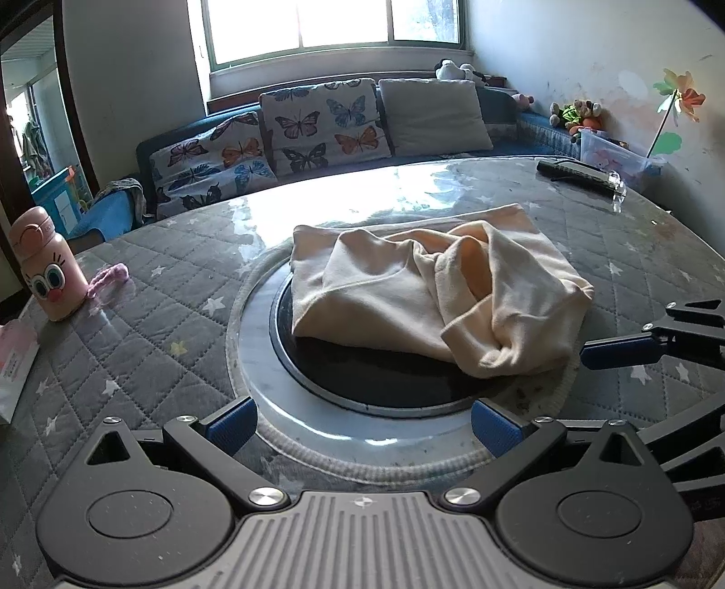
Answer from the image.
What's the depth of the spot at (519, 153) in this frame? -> I'd estimate 160.9 centimeters.
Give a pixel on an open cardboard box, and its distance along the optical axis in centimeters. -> I can't spot any open cardboard box.
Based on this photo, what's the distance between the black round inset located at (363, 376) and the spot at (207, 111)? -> Looks like 209.3 centimeters.
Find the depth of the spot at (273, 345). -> Close to 27.0 centimeters.
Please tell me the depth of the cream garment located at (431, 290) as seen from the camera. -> Looks like 27.2 centimeters.
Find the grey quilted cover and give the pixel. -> (159, 345)
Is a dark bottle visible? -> nope
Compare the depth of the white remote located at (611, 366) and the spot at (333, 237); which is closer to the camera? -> I don't see a white remote.
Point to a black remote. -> (580, 175)
